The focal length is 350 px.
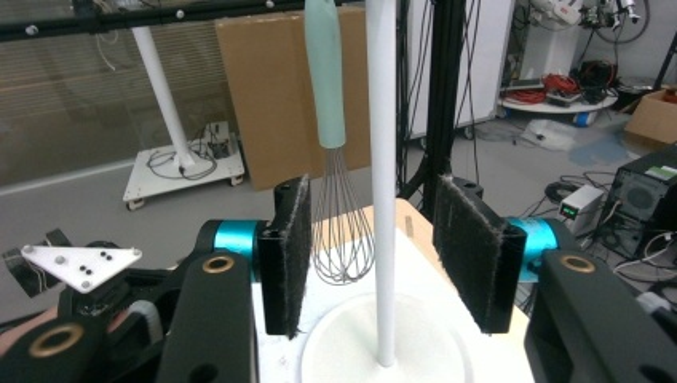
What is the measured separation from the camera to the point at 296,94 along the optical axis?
179.7cm

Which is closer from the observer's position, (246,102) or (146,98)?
(246,102)

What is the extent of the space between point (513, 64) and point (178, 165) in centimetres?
251.9

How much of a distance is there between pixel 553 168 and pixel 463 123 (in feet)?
2.037

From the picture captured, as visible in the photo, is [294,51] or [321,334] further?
[294,51]

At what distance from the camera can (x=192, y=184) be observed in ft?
6.352

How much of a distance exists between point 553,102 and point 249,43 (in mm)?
2096

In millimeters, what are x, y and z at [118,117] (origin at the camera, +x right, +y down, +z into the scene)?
(-1441, -479, 2261)

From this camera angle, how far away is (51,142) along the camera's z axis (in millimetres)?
2188

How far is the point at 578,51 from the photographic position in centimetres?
274.8

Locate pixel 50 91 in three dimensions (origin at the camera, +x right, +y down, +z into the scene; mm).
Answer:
(-1733, -592, 2069)

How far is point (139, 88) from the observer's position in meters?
2.233

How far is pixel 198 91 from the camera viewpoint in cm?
228.5

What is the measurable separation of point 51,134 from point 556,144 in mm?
3199

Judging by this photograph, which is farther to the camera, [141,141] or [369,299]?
[141,141]

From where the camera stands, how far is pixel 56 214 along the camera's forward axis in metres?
1.914

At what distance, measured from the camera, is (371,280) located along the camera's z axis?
546 mm

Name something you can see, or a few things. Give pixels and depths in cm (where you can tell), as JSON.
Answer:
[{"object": "mint-green handle", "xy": [324, 72]}, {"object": "pole", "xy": [380, 177], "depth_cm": 27.3}]
